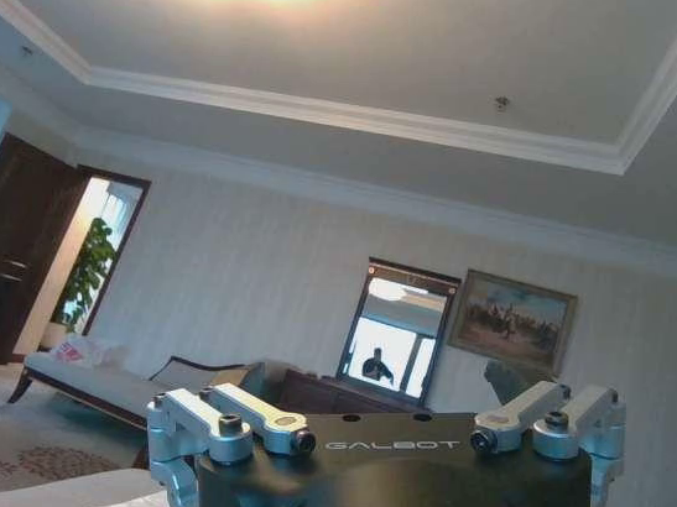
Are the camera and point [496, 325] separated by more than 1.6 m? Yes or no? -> yes
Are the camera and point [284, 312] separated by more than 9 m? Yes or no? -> no
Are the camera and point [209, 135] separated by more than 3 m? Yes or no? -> yes
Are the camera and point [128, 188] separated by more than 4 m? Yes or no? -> yes
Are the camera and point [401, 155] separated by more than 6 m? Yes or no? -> no
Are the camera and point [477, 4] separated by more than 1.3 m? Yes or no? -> yes
